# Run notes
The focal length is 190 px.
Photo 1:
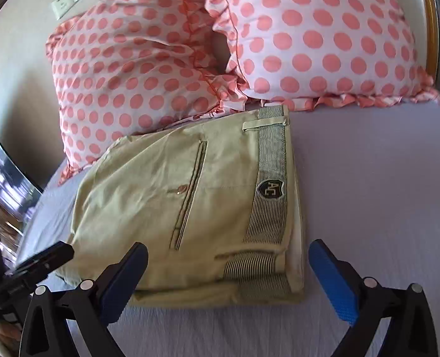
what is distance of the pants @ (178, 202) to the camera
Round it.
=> 18 cm
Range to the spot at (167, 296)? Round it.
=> 12 cm
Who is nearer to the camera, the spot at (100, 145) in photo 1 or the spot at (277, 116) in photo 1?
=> The spot at (277, 116) in photo 1
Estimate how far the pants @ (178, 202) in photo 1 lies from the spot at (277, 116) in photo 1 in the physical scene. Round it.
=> 14 cm
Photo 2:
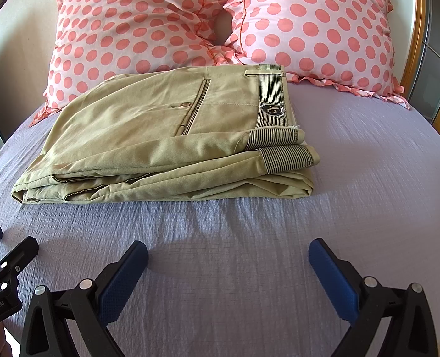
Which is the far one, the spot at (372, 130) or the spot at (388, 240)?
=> The spot at (372, 130)
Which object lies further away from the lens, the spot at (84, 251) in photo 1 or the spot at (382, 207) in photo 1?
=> The spot at (84, 251) in photo 1
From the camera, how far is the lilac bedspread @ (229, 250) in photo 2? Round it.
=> 11 cm
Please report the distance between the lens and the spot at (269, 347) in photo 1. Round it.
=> 9 cm
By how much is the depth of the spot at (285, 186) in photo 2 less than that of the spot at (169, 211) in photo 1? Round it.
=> 5 cm
